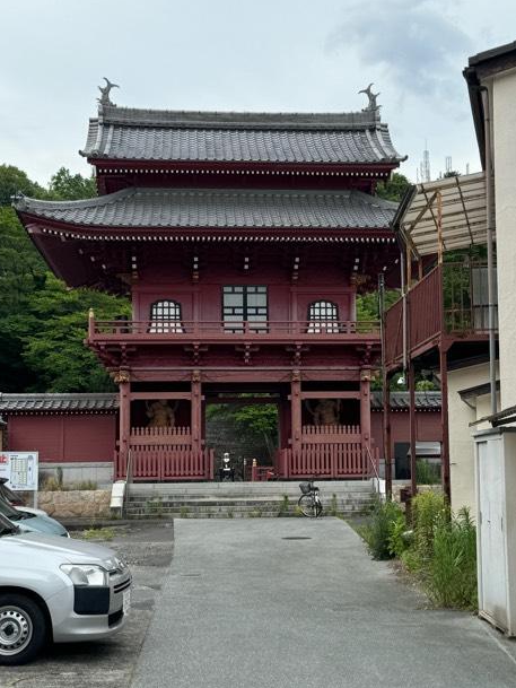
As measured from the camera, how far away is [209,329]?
30.2 meters

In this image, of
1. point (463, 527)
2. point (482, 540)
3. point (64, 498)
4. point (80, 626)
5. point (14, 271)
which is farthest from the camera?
point (14, 271)

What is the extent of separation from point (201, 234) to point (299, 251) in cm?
345

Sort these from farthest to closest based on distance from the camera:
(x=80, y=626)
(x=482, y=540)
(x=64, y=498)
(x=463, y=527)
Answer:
(x=64, y=498) → (x=463, y=527) → (x=482, y=540) → (x=80, y=626)

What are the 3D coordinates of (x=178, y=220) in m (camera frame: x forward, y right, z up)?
(29.39, -2.53, 3.94)

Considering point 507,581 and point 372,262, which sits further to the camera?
point 372,262

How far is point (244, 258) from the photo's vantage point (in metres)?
30.6

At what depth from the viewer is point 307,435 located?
2892cm

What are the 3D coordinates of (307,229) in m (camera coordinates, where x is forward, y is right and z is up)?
(29.08, 1.59, 3.63)

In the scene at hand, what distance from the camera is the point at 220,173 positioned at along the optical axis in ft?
104

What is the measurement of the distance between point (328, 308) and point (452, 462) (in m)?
15.3

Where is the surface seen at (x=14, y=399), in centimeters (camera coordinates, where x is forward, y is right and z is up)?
(3060, -816, -186)

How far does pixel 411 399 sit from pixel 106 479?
49.2 ft

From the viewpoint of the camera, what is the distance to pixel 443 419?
14.4 m

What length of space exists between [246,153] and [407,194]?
18623 mm

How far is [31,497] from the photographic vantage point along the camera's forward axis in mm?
26245

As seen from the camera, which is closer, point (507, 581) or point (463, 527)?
point (507, 581)

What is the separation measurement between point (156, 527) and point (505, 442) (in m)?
14.5

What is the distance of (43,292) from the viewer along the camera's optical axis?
4310 centimetres

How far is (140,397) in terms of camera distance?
28941 millimetres

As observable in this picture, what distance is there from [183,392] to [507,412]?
2096 centimetres

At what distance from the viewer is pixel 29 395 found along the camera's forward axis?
1216 inches

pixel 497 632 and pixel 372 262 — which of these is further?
pixel 372 262
